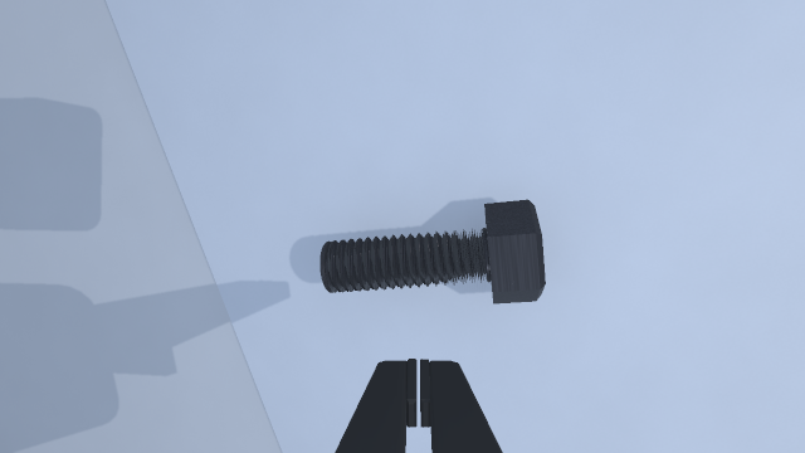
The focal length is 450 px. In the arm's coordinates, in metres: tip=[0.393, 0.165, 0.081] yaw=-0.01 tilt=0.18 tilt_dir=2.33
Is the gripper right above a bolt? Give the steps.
Bolt: pixel (447, 257)
Spot straight below the gripper: (444, 274)
Error right in the picture: about 0.003 m
Error up in the picture: about 0.012 m
Picture right, in the arm's axes = (cos(yaw), sin(yaw)) = (cos(-0.01), sin(-0.01)) = (1.000, -0.010)
Picture up, in the arm's axes = (-sin(yaw), cos(yaw)) = (0.010, 1.000)
Move = error right * picture right + error up * picture up = 0.003 * (1.000, -0.010) + 0.012 * (0.010, 1.000) = (0.003, 0.012) m
Target = tip + move = (0.393, 0.165) + (0.003, 0.012) = (0.396, 0.177) m
Length of the move = sqrt(0.003^2 + 0.012^2) = 0.012 m
Lined up (within 0.02 m)? 0.012 < 0.02, so yes
